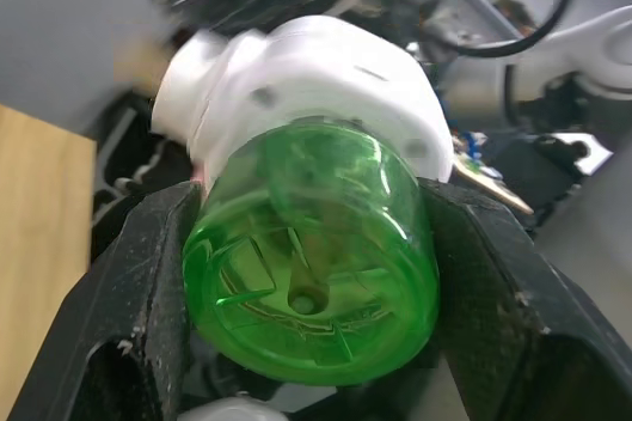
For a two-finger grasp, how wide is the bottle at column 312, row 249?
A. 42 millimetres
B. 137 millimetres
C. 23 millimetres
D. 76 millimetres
A. 42 millimetres
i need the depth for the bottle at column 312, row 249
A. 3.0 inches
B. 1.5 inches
A. 3.0 inches
